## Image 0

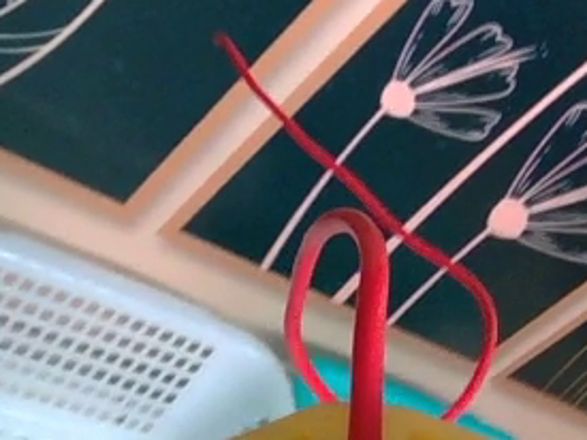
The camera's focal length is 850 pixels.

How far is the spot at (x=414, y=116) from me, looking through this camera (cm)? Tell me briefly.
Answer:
That's 52.6 centimetres.
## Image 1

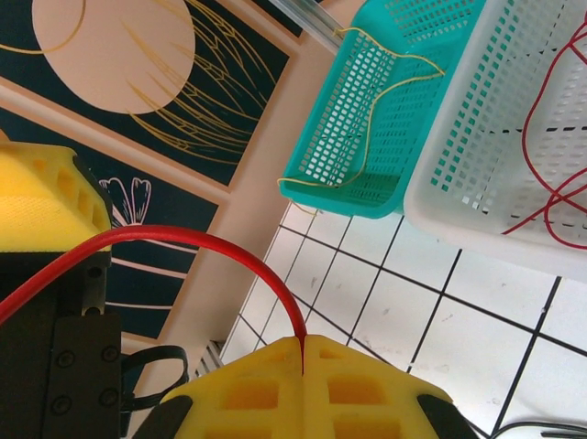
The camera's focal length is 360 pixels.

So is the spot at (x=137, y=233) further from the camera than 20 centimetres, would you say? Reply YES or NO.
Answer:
NO
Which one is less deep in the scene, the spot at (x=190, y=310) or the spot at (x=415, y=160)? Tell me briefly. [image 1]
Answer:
the spot at (x=415, y=160)
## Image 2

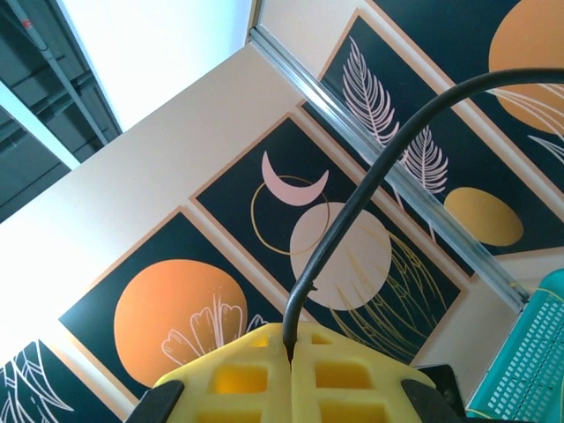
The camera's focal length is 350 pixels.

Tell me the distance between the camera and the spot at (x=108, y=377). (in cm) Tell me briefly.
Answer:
Close to 65.3 centimetres.
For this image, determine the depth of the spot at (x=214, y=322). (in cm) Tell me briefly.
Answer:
Close to 71.8 centimetres.
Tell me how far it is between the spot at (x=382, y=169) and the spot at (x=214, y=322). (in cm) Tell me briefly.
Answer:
roughly 69.5 centimetres
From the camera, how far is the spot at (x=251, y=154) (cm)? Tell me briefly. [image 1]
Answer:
It's roughly 76.8 centimetres from the lens.
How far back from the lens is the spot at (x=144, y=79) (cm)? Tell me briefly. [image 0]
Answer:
That's 48.1 centimetres.
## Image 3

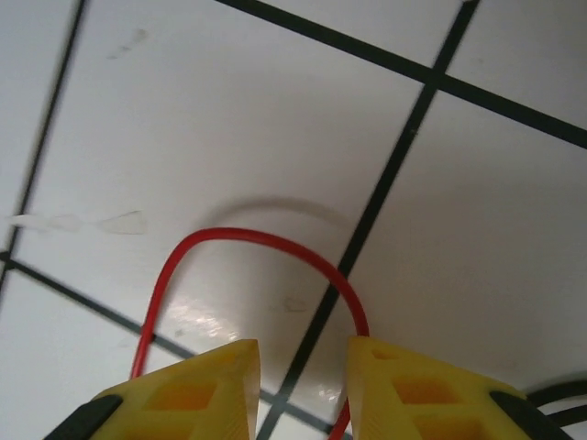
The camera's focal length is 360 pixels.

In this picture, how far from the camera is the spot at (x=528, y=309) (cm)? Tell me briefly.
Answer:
Somewhere near 9.3 centimetres.
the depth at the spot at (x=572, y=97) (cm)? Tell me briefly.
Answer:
I'd say 8.6 centimetres.
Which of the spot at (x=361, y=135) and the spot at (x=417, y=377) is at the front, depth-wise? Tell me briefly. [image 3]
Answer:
The spot at (x=417, y=377).
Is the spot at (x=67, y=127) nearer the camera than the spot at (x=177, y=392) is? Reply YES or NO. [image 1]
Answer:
NO
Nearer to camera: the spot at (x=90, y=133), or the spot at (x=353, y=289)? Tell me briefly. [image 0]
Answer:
The spot at (x=90, y=133) is in front.
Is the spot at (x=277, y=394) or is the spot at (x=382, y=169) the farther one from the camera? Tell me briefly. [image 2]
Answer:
That's the spot at (x=382, y=169).
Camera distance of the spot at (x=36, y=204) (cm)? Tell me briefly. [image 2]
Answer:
Close to 69.2 centimetres.
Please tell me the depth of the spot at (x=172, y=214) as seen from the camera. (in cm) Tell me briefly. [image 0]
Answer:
That's 55.8 centimetres.
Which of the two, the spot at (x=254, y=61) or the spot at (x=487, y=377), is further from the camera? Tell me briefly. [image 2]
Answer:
The spot at (x=254, y=61) is deeper.
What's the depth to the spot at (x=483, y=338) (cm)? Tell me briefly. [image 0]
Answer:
Roughly 70.9 centimetres.
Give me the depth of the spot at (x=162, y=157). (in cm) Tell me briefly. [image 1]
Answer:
Looks like 68.9 centimetres.
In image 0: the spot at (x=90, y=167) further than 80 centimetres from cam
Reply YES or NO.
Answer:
NO
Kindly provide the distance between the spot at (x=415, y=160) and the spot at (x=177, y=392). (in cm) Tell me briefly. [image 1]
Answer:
Looks like 34.2 centimetres.
